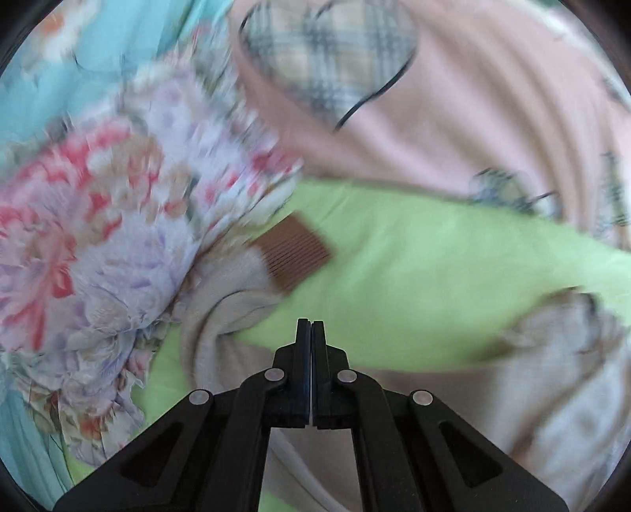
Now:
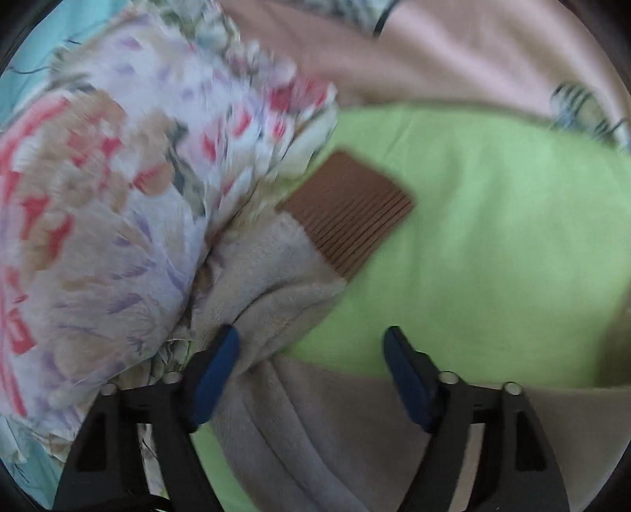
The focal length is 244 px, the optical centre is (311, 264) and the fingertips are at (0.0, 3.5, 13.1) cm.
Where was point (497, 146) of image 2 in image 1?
[407, 219]
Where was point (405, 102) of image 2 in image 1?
[350, 180]
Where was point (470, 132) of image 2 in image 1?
[389, 208]
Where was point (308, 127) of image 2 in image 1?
[275, 190]
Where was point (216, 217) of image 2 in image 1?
[203, 243]
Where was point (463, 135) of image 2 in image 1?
[382, 209]
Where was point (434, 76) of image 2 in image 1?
[374, 164]
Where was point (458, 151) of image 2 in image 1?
[375, 221]
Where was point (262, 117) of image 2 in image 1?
[245, 176]
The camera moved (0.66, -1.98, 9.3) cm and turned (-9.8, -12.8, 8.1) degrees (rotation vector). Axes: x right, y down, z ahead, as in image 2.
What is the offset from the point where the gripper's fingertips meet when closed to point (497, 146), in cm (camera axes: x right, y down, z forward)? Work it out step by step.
In image 1: (407, 219)
Lens distortion: too large to triangulate
Depth ≈ 13.7 cm
Right of the camera ≈ 15.2 cm
Down from the camera ≈ -9.6 cm
Offset = (right, down, depth) − fingertips = (15.2, -9.6, 13.7) − (0.0, 3.5, 13.1) = (15.2, -13.1, 0.6) cm
Is that point where the fingertips would close? no
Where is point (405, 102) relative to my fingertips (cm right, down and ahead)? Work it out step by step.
In image 1: (350, 180)
Lens distortion: too large to triangulate
Depth ≈ 18.8 cm
Right of the camera ≈ 9.3 cm
Down from the camera ≈ -15.9 cm
Offset = (right, down, depth) − fingertips = (9.3, -15.9, 18.8) − (0.0, 3.5, 13.1) = (9.3, -19.4, 5.7) cm
Is that point where the fingertips would close? no
